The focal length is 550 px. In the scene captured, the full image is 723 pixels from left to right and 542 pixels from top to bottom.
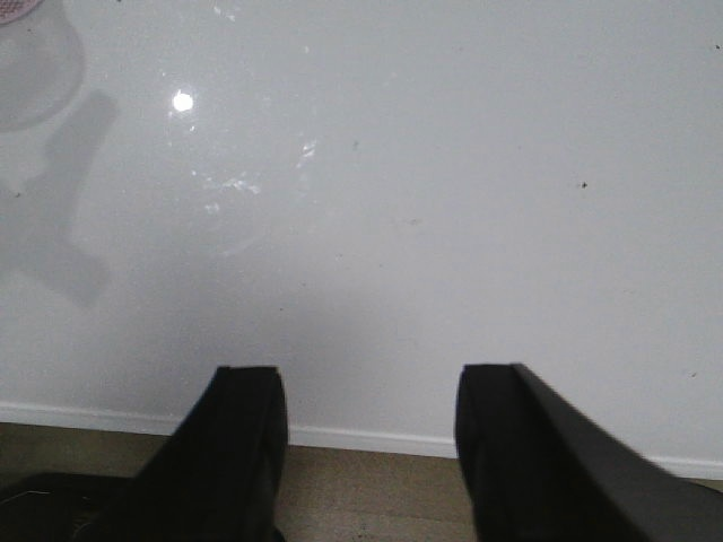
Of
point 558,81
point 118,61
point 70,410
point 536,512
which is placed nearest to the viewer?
point 536,512

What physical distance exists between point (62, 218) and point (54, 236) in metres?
0.01

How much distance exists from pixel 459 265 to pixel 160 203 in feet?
0.60

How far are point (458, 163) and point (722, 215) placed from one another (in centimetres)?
17.7

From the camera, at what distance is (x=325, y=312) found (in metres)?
0.32

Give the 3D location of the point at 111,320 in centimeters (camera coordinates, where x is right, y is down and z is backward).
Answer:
(-13.6, 3.4, -31.0)

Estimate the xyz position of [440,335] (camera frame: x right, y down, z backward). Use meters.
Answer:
(0.048, 0.046, -0.325)

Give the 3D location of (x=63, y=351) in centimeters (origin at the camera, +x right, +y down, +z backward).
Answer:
(-15.8, 5.1, -30.2)

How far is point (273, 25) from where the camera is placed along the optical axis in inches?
14.79

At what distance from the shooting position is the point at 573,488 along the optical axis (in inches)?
2.91

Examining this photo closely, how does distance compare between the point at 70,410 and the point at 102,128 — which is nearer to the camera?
the point at 70,410

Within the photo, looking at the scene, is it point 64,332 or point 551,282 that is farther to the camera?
point 551,282

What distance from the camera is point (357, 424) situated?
30.6cm

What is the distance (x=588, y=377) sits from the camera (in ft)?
1.07

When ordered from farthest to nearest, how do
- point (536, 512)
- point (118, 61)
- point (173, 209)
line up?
point (118, 61), point (173, 209), point (536, 512)

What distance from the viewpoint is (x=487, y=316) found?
0.33 metres

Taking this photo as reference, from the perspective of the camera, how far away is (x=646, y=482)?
2.79 inches

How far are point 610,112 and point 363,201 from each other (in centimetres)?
18.4

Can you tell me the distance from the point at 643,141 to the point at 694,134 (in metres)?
0.04

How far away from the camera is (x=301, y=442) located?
0.987ft

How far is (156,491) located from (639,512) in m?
0.06

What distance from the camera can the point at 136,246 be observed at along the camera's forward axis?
323mm
